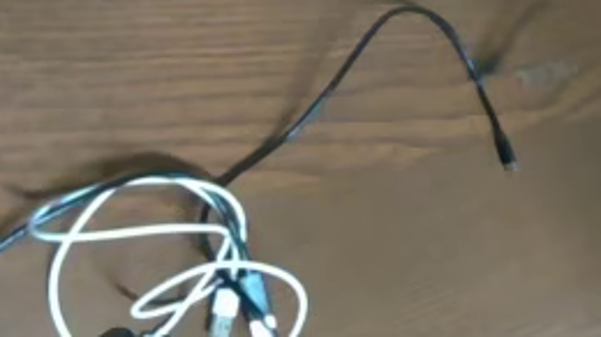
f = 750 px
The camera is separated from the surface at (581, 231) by 593 millimetres.
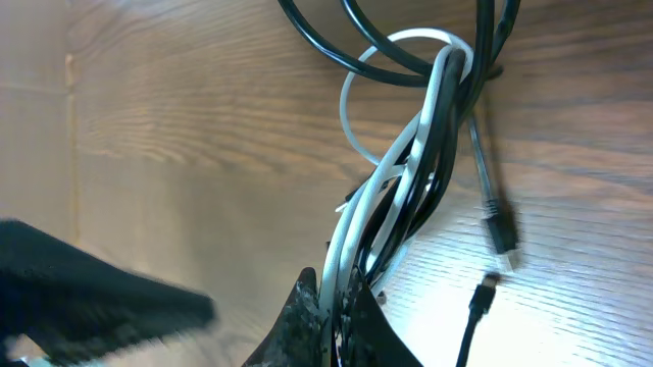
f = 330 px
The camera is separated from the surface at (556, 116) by 178 millimetres.
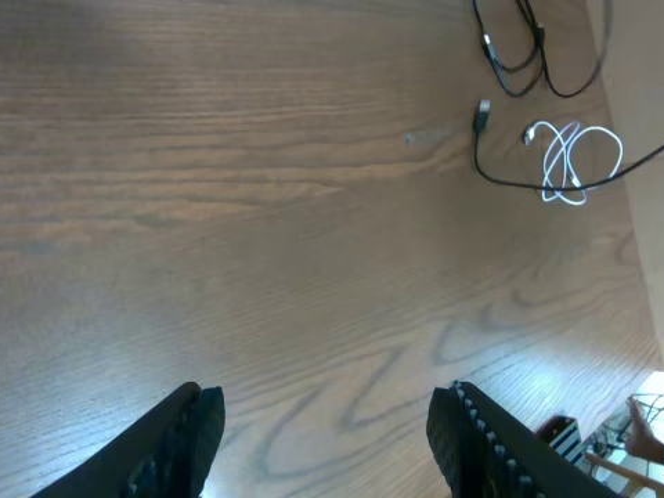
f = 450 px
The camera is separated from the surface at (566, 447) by 621 millimetres.
